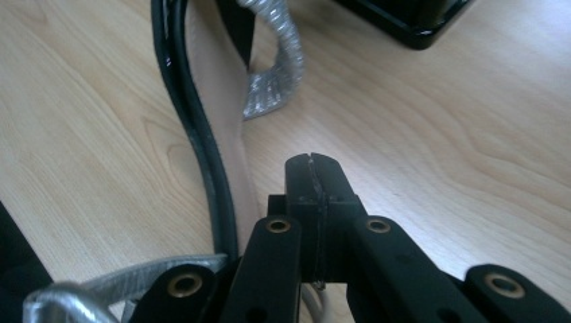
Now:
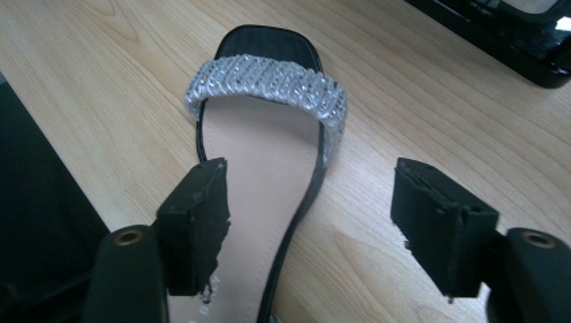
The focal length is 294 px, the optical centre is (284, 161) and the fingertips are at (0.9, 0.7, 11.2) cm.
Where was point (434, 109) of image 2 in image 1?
[315, 72]
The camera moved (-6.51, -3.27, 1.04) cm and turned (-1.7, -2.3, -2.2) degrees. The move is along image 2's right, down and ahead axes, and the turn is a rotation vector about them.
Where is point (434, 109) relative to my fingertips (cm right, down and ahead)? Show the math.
Same point in image 1: (315, 72)
Lens distortion: small
Corrected for the turn = (315, 72) rotated by (1.7, 2.3, 2.2) degrees = (331, 63)
Shift in x = 331 - 434 = -103 px
Pixels from centre = 331 - 284 = 47 px
Depth = (focal length · move right - pixels from centre · move ahead) / shift = (294 · (-6.51) - 47 · 1.04) / (-103) = (-1913.94 - 48.88) / (-103) = -1962.82 / (-103) = 19.1 cm
Right of the camera = (x - centre x) · depth / focal length = (434 - 284) · 19.1 / 294 = 9.7 cm
Down from the camera = (y - centre y) · depth / focal length = (109 - 161) · 19.1 / 294 = -3.4 cm
Offset = (right, down, depth) - fingertips = (9.7, -3.4, 19.1) - (0.9, 0.7, 11.2) = (8.8, -4.1, 7.9) cm
Between the fingers? no
